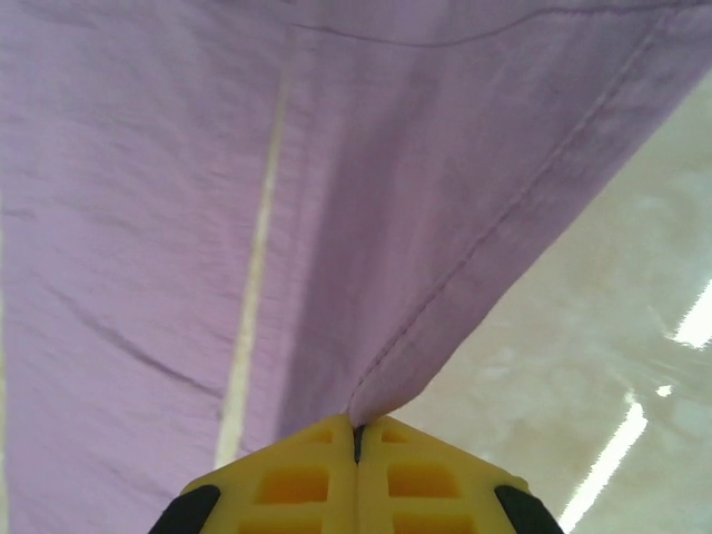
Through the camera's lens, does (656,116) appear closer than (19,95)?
Yes

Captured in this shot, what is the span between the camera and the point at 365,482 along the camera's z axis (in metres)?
0.067

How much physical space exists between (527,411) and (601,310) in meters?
0.056

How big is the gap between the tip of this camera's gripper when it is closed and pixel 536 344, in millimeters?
121

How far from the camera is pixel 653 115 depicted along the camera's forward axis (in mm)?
151

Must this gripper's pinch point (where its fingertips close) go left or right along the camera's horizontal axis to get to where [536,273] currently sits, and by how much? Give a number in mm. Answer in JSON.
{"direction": "right", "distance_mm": 74}

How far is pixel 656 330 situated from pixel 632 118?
8.1 cm

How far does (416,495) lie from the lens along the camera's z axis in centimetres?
7.3

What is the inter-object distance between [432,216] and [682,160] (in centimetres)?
9.2

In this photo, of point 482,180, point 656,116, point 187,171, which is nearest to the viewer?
point 656,116

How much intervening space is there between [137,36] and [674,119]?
24.2 centimetres

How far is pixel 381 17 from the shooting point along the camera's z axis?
17.6 cm

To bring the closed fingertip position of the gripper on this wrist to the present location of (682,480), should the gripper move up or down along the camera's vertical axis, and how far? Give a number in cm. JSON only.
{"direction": "down", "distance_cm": 5.0}

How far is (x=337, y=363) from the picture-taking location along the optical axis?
0.228 metres

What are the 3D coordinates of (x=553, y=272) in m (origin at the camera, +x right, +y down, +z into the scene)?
(0.080, 0.000, 0.177)

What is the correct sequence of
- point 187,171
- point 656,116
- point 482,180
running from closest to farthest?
point 656,116 < point 482,180 < point 187,171

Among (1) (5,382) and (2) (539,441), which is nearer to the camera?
(2) (539,441)

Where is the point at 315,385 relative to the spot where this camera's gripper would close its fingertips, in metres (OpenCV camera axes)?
(-0.023, 0.026, 0.144)

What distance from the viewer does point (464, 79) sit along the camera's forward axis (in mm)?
172

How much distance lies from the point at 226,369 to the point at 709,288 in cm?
23.5

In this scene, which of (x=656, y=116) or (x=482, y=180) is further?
(x=482, y=180)

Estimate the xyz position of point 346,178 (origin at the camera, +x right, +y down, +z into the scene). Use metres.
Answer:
(-0.004, -0.042, 0.200)

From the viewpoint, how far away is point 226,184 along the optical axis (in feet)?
0.736

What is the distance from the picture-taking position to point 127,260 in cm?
26.6

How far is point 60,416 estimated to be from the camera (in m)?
0.338

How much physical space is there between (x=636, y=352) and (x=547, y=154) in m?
0.086

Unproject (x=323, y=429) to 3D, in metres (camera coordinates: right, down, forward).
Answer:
(-0.006, 0.030, 0.082)
